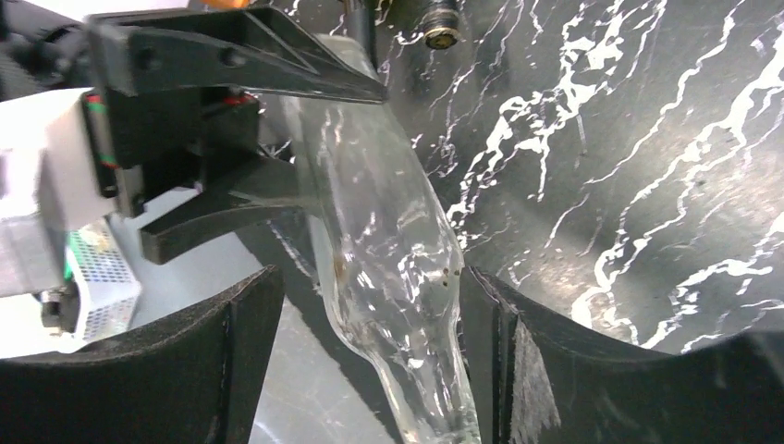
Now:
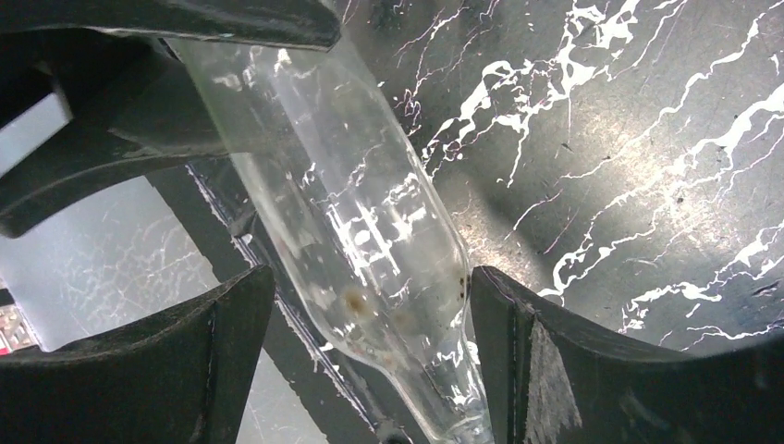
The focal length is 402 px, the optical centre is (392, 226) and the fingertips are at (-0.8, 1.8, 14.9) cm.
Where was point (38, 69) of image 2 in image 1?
[193, 152]
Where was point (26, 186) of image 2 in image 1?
[175, 221]
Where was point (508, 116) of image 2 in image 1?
[529, 140]
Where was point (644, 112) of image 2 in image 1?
[647, 113]
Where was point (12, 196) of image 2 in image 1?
[164, 226]
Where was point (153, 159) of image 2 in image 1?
[259, 208]
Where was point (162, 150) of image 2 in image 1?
[264, 202]
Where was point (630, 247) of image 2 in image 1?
[663, 235]
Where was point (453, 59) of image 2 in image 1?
[474, 104]
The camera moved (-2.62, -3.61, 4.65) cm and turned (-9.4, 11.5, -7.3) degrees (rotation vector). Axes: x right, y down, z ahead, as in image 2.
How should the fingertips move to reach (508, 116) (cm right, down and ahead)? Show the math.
Match in image 1: (529, 140)
Lens distortion: small
With the camera's turn undone = (529, 140) rotated by (9.4, -11.5, 7.3) degrees = (462, 87)
Shift in x = 462 - 508 = -46 px
Pixels from centre = 462 - 392 = 70 px
Depth = (focal length * move right - pixels from centre * move ahead) / shift = (402 * (-2.62) - 70 * 4.65) / (-46) = (-1053.24 - 325.5) / (-46) = -1378.74 / (-46) = 30.0 cm
Right of the camera = (x - centre x) * depth / focal length = (508 - 392) * 30.0 / 402 = 8.7 cm
Down from the camera = (y - centre y) * depth / focal length = (116 - 226) * 30.0 / 402 = -8.2 cm
From the fingertips = (right, down, depth) - fingertips = (8.7, -8.2, 30.0) - (-0.8, 1.8, 14.9) = (9.5, -10.0, 15.1) cm
Between the fingers? no
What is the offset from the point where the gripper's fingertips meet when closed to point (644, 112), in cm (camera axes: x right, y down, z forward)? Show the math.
Match in image 1: (647, 113)
Lens distortion: small
With the camera's turn undone = (647, 113) rotated by (9.4, -11.5, 7.3) degrees = (570, 81)
Shift in x = 570 - 644 = -74 px
Pixels from centre = 570 - 392 = 178 px
Depth = (focal length * move right - pixels from centre * move ahead) / shift = (402 * (-2.62) - 178 * 4.65) / (-74) = (-1053.24 - 827.7) / (-74) = -1880.94 / (-74) = 25.4 cm
Right of the camera ~ 16.1 cm
Down from the camera ~ -7.3 cm
From the fingertips = (right, down, depth) - fingertips = (16.1, -7.3, 25.4) - (-0.8, 1.8, 14.9) = (16.9, -9.1, 10.5) cm
Between the fingers? no
